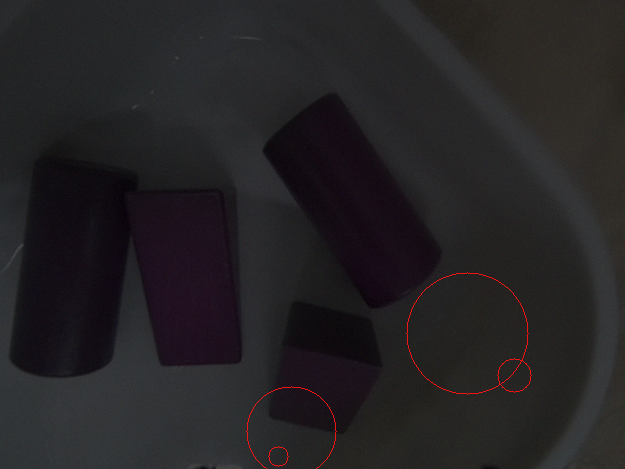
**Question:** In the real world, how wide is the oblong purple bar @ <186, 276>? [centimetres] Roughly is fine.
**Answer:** 3 cm.

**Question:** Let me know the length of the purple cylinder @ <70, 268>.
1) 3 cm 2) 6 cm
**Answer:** 2

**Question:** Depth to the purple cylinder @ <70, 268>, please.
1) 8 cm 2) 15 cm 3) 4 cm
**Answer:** 2

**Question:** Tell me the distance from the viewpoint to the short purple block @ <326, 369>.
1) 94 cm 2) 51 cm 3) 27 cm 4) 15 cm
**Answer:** 4

